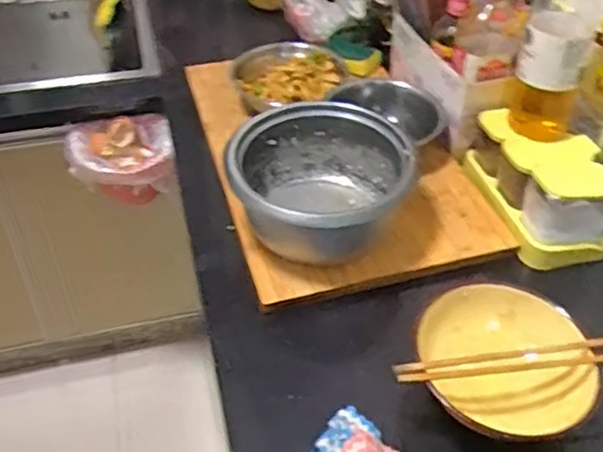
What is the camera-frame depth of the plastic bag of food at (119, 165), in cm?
114.5
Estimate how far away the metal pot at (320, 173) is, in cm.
84.7
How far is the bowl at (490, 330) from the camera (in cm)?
67.5
